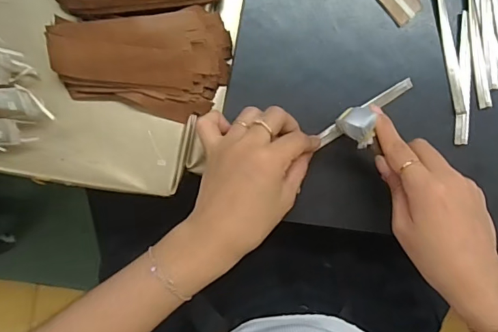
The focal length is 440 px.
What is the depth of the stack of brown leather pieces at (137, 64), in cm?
37.6
